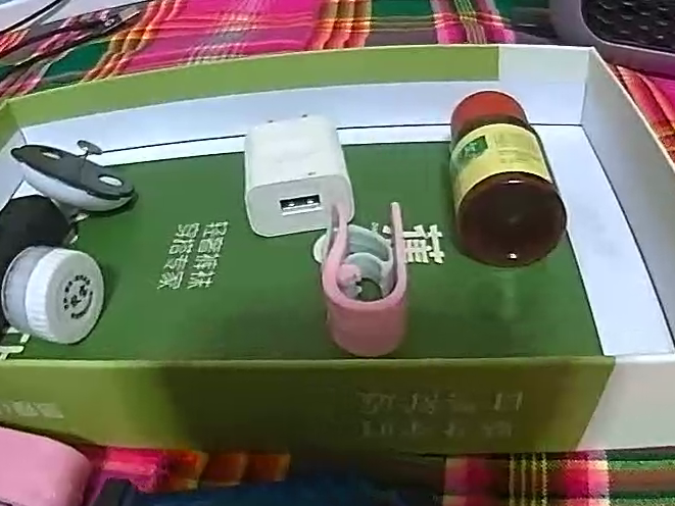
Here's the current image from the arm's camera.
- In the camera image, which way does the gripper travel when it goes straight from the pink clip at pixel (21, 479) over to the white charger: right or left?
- right
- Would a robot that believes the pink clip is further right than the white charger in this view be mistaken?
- yes
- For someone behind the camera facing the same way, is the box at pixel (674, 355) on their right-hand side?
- yes
